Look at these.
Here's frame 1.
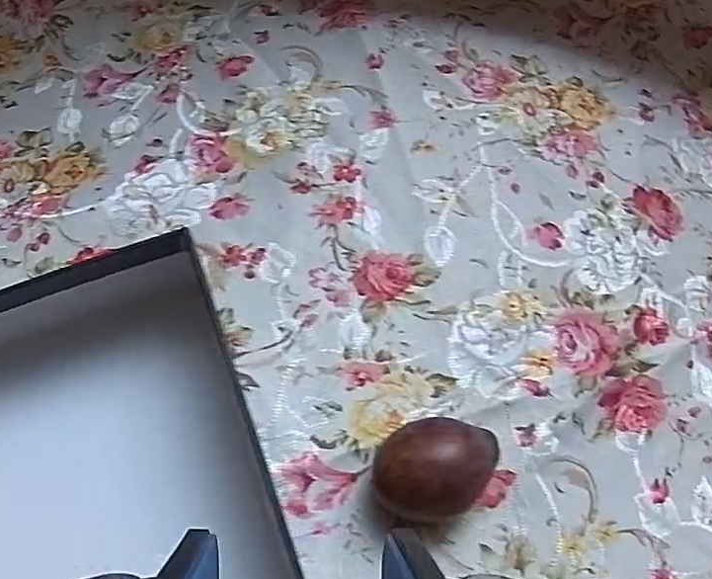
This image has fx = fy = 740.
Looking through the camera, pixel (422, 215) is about 29.5 cm away.
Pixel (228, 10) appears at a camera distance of 34.4 cm.
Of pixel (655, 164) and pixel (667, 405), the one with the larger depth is pixel (655, 164).
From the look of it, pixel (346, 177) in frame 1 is 30.2 cm from the camera.
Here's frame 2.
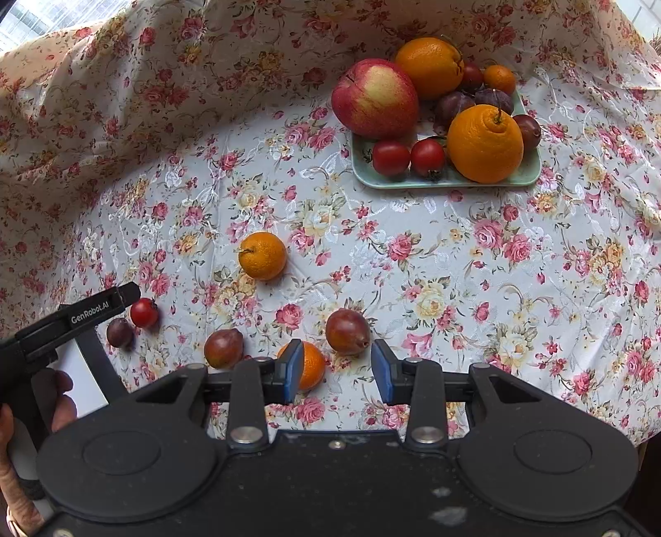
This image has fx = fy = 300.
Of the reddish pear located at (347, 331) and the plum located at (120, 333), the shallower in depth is the reddish pear.
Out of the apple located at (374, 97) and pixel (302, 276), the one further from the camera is pixel (302, 276).
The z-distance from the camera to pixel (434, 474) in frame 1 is 22.3 cm.
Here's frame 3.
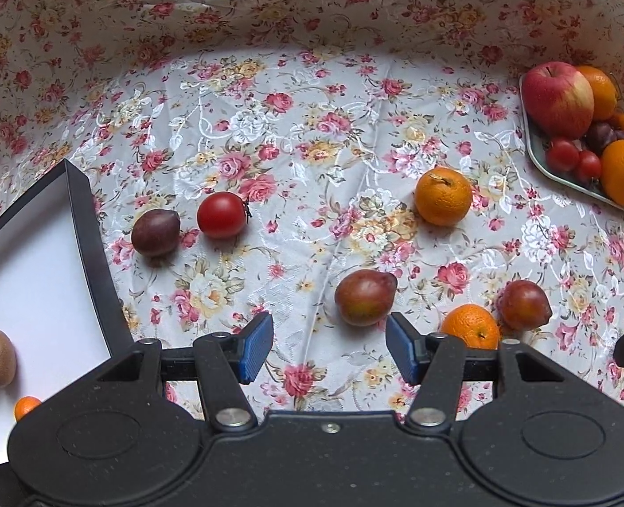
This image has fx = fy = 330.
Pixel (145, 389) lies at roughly 6.6 cm from the camera.
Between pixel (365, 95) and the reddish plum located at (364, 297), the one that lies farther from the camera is pixel (365, 95).
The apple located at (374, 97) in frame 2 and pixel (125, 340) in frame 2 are 36.0 cm apart.
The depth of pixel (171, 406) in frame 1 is 25.0 cm.
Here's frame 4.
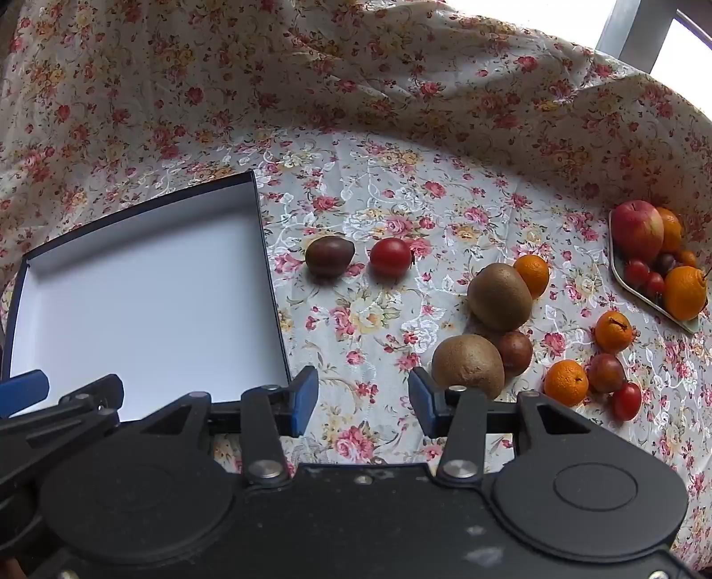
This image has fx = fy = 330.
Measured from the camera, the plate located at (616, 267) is 31.5 cm away.
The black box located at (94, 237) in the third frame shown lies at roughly 22.5 cm from the camera.
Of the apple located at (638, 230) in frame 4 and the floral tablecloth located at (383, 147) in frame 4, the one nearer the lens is the apple.
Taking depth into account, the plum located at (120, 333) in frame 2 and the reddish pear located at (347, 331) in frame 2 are 26.5 cm apart.
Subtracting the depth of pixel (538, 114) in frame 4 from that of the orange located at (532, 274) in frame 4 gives -6.2 cm.
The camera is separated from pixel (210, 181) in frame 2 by 31.1 cm.
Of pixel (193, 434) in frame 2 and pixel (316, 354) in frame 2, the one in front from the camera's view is pixel (193, 434) in frame 2.
